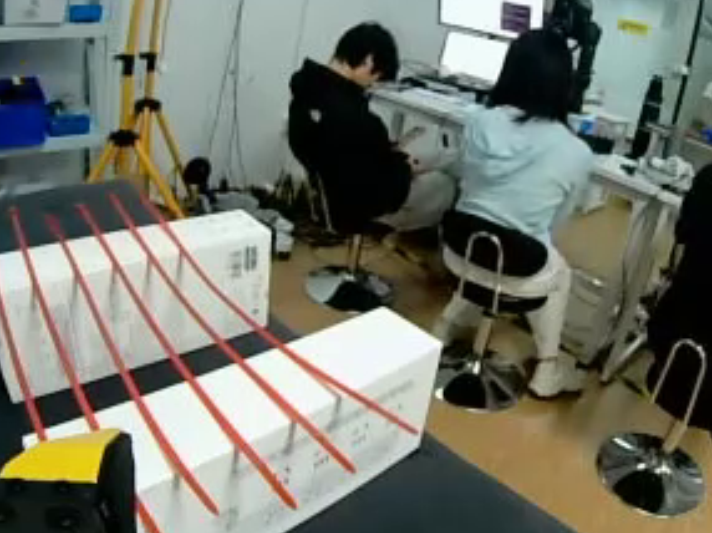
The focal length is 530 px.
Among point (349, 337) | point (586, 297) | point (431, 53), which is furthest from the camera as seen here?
point (431, 53)

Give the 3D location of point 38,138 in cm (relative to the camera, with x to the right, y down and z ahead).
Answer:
(-117.0, -42.3, 161.5)

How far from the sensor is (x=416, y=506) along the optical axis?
36.5cm

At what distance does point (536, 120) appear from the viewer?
1251 millimetres

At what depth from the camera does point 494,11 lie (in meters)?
2.248

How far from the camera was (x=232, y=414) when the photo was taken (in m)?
0.283

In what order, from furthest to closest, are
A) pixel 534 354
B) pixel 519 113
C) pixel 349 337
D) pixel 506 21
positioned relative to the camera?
pixel 506 21
pixel 534 354
pixel 519 113
pixel 349 337

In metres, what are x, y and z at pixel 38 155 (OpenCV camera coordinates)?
(-1.471, -0.456, 2.050)

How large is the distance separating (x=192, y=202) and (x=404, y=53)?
1.937 meters

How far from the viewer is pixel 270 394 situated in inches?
11.82

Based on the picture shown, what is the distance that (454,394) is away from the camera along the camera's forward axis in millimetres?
1709

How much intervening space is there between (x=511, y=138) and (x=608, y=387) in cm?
111.4

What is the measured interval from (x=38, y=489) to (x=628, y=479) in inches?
64.96

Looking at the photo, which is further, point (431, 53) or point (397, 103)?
point (431, 53)

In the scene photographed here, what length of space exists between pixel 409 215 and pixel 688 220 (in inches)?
43.10

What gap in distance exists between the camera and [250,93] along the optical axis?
2.797m

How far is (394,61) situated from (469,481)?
1.628 m

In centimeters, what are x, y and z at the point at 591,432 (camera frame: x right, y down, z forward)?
(76.6, 57.4, 157.5)

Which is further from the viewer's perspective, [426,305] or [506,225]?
[426,305]

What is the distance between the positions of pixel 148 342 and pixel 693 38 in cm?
600.2

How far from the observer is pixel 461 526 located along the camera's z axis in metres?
0.349

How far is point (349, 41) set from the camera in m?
1.708

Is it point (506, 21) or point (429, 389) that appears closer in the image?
point (429, 389)
